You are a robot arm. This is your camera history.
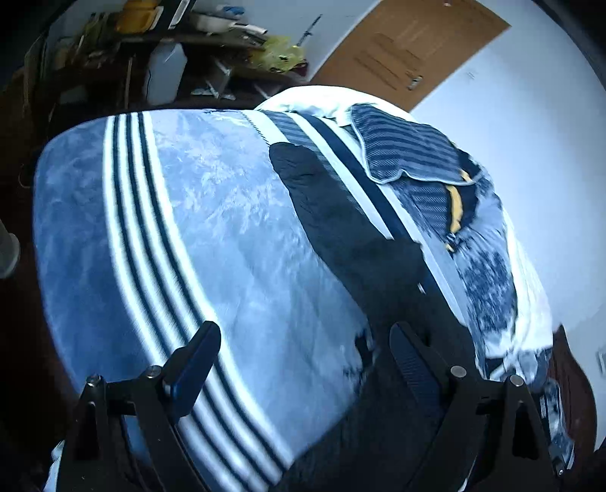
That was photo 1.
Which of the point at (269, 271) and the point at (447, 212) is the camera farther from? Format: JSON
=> {"result": "point at (447, 212)"}
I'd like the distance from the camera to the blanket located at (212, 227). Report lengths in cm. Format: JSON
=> {"result_cm": 26.0}
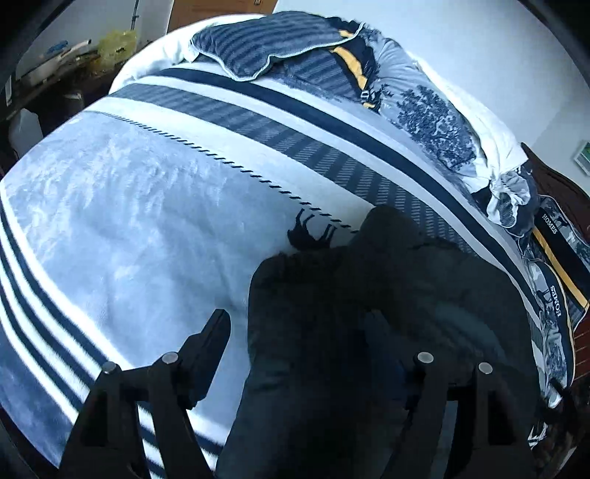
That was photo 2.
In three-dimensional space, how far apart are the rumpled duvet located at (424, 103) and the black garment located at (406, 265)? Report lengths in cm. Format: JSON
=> {"result_cm": 67.6}
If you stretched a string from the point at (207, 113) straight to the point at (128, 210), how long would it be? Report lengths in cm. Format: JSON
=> {"result_cm": 23.1}
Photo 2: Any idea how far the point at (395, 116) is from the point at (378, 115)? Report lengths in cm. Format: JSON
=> {"result_cm": 5.8}
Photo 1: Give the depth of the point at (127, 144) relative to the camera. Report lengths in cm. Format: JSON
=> {"result_cm": 22.6}
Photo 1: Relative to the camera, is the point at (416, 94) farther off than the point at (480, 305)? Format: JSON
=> {"result": true}
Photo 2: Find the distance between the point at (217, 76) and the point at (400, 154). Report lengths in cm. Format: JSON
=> {"result_cm": 49.7}
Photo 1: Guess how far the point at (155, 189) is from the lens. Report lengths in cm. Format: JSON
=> {"result_cm": 23.3}
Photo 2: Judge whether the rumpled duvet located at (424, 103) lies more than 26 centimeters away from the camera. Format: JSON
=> {"result": true}
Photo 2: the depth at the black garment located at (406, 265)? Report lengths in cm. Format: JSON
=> {"result_cm": 15.8}
